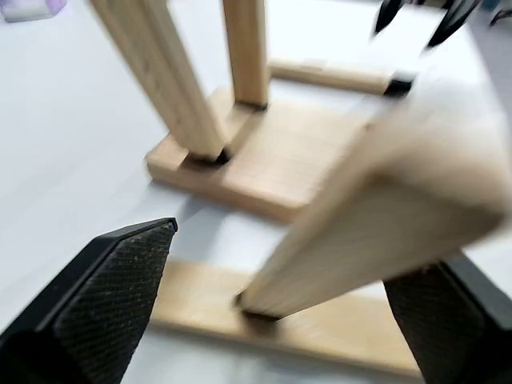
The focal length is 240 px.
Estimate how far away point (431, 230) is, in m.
0.050
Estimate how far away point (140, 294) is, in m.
0.073
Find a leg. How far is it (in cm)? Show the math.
Pixel: (244, 15)
Opposite edges: (229, 55), (265, 53)
Apparent size = sqrt((265 - 229)^2 + (55 - 53)^2) = 36 px
True size: about 3.4 cm
Depth = focal length * true size / apparent size = 240 * 3.4 / 36 = 22.7 cm
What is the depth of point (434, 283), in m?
0.061
